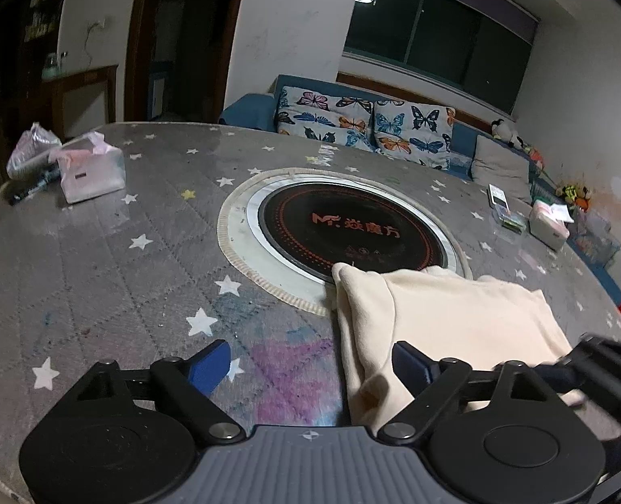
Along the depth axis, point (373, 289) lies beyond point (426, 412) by 0.16 m.
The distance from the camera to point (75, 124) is 1.80 m.
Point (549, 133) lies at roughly 1.98 m from the camera.
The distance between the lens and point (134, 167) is 0.38 m.
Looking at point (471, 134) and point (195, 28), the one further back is point (195, 28).
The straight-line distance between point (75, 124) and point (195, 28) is 1.87 m.
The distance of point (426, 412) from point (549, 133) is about 3.16 m.
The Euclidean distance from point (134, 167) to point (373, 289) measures 0.38 m.
